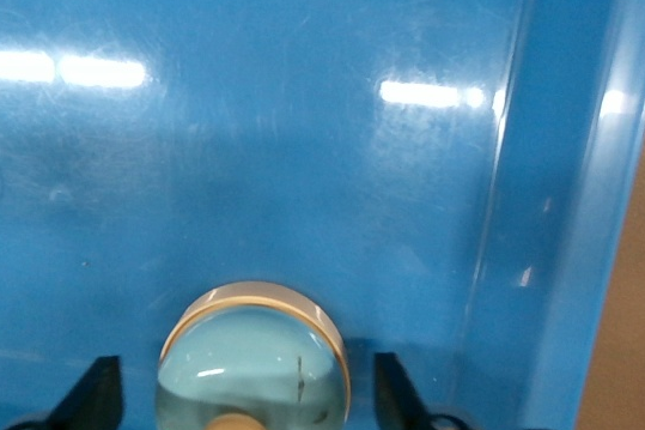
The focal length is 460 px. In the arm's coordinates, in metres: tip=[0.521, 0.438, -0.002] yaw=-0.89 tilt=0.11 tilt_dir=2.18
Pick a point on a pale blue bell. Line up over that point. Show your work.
Pale blue bell: pixel (251, 387)
Where the gripper would land: (247, 365)
Error right in the image: about 0.007 m
Error up in the image: about 0.012 m (measured parallel to the ground, though from here the point appears below the landing spot)
Image right, in the arm's axes = (cos(yaw), sin(yaw)) = (cos(-0.89), sin(-0.89)) = (0.629, -0.777)
Image up, in the arm's axes = (-sin(yaw), cos(yaw)) = (0.777, 0.629)
Move = error right * image right + error up * image up = 0.007 * (0.629, -0.777) + 0.012 * (0.777, 0.629) = (0.014, 0.002) m
Target = tip + move = (0.521, 0.438) + (0.014, 0.002) = (0.535, 0.440) m
Length of the move = sqrt(0.014^2 + 0.002^2) = 0.014 m
Already lined up (within 0.02 m)? 0.014 < 0.02, so yes
